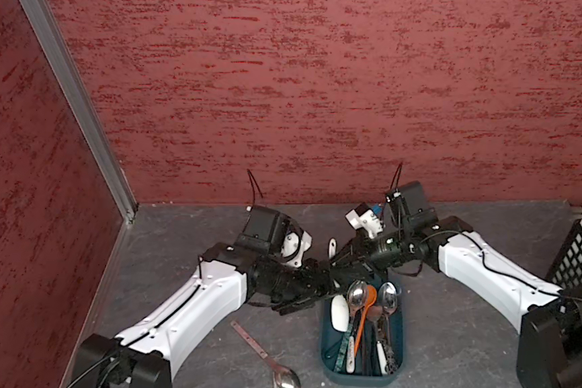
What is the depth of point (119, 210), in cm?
123.6
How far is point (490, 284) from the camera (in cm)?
63.7
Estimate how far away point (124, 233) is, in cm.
123.3
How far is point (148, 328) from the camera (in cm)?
51.2
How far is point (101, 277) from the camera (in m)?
1.149
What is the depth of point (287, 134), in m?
1.098
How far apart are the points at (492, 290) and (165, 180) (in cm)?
88.3
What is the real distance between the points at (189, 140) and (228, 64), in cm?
22.7
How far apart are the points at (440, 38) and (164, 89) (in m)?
0.566
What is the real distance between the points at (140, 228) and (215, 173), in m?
0.227
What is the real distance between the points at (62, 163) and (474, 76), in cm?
85.1
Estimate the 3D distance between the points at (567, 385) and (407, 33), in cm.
67.8
